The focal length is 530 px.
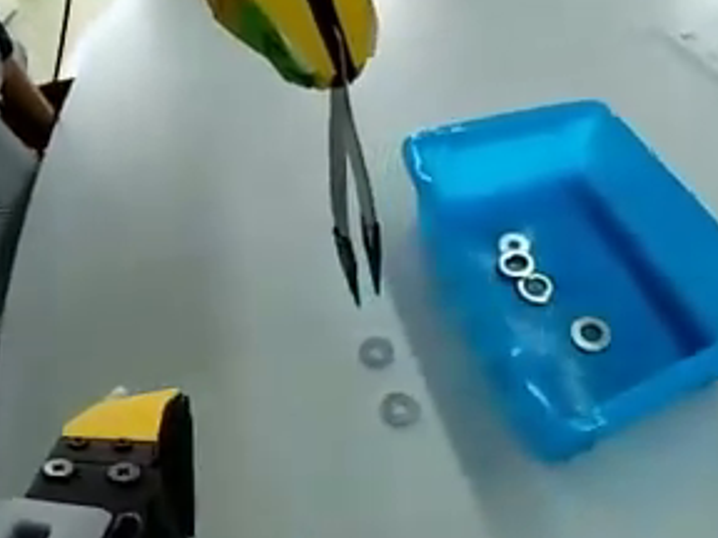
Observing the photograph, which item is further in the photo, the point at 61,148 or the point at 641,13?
the point at 641,13

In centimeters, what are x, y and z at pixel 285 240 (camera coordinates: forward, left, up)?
(29.2, 4.1, 1.5)

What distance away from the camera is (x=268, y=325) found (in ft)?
0.848

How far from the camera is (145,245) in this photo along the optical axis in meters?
0.299

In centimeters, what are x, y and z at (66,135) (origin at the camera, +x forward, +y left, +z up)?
(38.2, 25.0, 9.3)

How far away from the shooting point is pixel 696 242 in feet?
0.697

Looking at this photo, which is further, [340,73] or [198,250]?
[198,250]

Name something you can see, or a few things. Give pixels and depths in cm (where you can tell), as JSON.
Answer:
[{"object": "tweezers", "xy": [350, 183]}, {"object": "sorted washers", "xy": [537, 290], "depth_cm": 25.0}]

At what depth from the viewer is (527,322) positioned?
241mm

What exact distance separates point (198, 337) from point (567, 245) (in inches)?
7.80

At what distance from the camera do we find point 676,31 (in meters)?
0.417

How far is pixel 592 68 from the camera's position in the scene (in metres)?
0.379

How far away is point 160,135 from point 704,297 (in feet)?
1.199

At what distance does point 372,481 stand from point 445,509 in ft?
0.101

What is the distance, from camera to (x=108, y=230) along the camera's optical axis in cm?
30.9

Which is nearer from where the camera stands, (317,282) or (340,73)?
(340,73)

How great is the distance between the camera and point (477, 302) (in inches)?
8.31

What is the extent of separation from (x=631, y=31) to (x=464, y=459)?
43.4 cm
